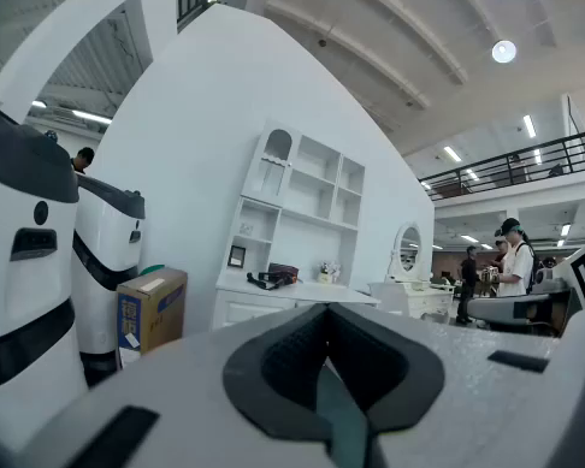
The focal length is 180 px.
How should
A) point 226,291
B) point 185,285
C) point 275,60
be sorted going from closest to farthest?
1. point 226,291
2. point 185,285
3. point 275,60

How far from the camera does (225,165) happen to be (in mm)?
1399

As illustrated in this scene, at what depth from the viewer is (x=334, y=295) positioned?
1120mm

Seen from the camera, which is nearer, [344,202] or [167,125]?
[167,125]

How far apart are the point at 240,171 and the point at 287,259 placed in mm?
832

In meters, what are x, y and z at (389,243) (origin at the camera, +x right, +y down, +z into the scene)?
(1.141, 0.132, 1.970)

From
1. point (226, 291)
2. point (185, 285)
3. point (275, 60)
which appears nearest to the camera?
point (226, 291)

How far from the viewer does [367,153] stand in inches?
75.08

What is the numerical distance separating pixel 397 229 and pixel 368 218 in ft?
1.691

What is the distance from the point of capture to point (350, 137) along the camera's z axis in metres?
1.826

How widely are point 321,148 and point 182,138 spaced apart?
3.900 feet

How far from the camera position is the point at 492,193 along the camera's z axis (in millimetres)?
2472

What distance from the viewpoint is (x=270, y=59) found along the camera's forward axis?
1515mm

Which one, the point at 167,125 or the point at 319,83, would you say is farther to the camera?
the point at 319,83

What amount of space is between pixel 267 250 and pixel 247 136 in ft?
3.248

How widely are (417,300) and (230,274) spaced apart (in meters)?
1.676

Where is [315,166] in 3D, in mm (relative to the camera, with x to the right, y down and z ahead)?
(218, -656, 1681)

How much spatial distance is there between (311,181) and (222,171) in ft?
2.412

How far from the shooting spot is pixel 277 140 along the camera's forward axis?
130.3 cm

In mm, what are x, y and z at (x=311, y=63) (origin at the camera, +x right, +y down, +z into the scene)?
(150, -2104, 1691)

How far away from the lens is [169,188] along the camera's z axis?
1271mm

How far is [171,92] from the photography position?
1241mm

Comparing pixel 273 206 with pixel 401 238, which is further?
pixel 401 238
